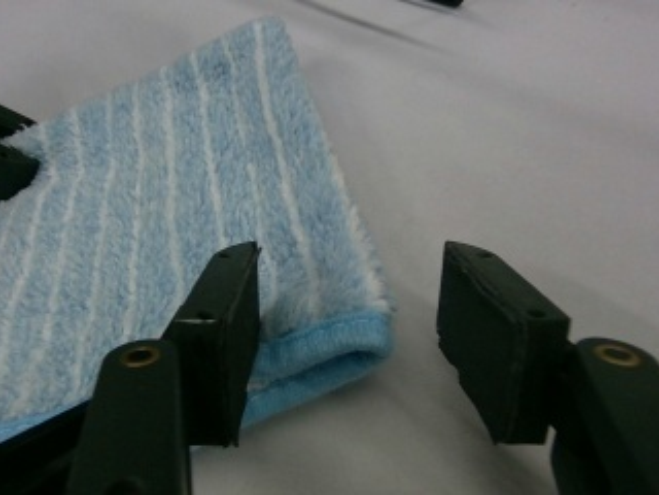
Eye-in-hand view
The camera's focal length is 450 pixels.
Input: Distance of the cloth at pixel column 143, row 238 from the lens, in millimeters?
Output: 154 mm
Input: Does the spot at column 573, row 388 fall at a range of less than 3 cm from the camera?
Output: no
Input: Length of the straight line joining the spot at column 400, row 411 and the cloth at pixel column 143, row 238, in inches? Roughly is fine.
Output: 4 in
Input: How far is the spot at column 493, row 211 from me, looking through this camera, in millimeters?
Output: 140 mm
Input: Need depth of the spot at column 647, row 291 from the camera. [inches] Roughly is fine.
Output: 5 in
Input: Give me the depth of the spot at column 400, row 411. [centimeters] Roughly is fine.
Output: 12 cm
